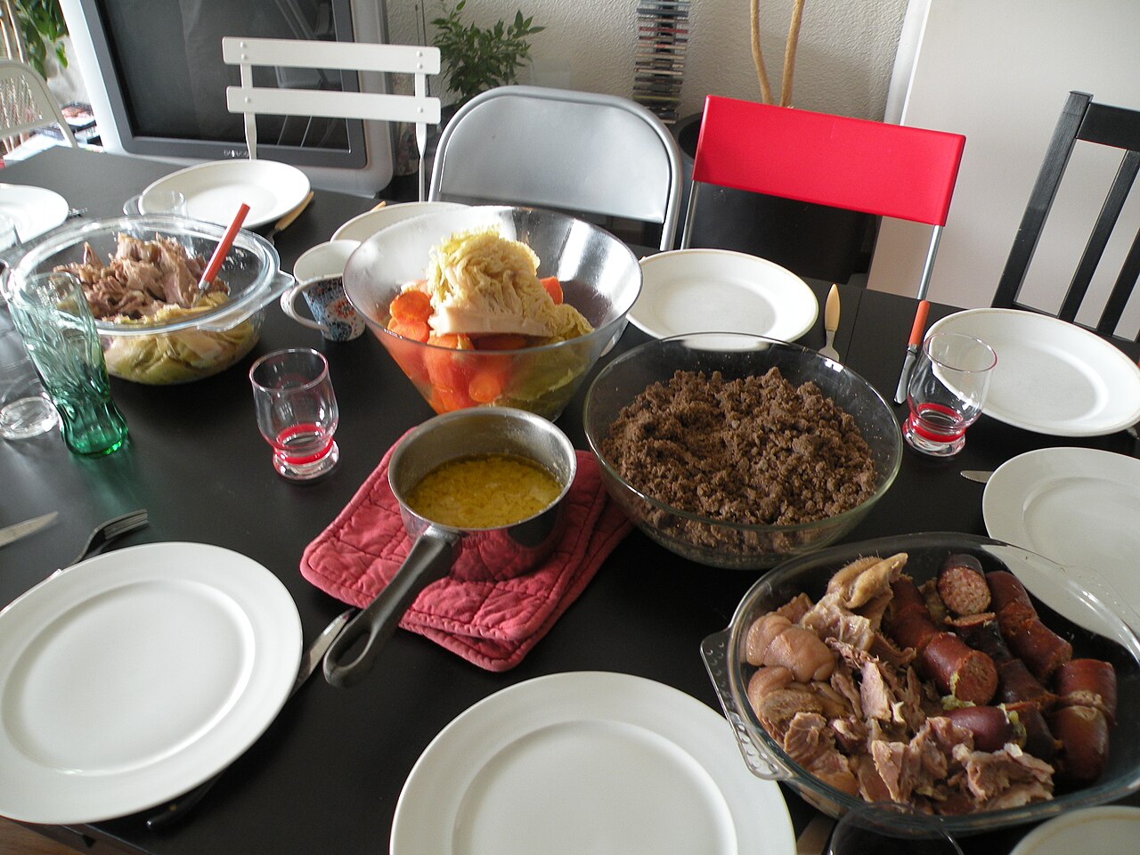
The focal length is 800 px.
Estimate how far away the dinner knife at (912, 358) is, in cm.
103.2
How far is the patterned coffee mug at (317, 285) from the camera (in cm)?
106.7
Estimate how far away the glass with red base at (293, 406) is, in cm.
88.3
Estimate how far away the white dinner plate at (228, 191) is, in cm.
145.7
